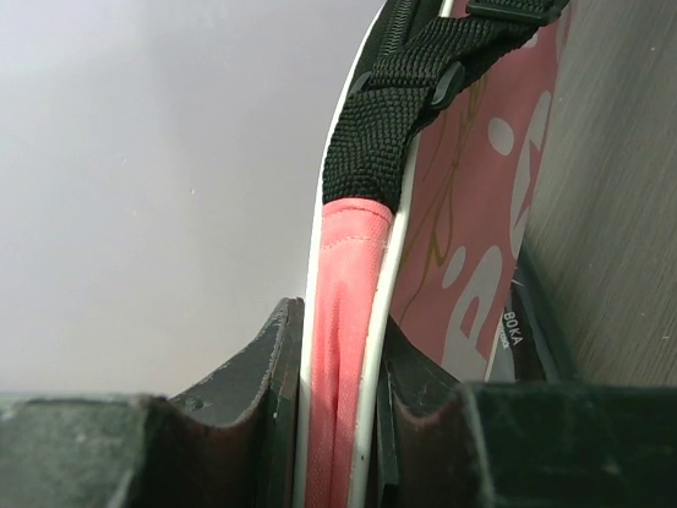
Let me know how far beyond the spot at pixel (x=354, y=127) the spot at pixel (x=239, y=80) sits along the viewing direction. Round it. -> The spot at pixel (x=239, y=80) is farther by 0.61m.
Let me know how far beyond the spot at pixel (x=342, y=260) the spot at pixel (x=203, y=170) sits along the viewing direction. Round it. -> The spot at pixel (x=203, y=170) is farther by 0.62m.
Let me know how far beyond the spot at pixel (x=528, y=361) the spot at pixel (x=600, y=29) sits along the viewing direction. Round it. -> The spot at pixel (x=600, y=29) is farther by 0.16m.
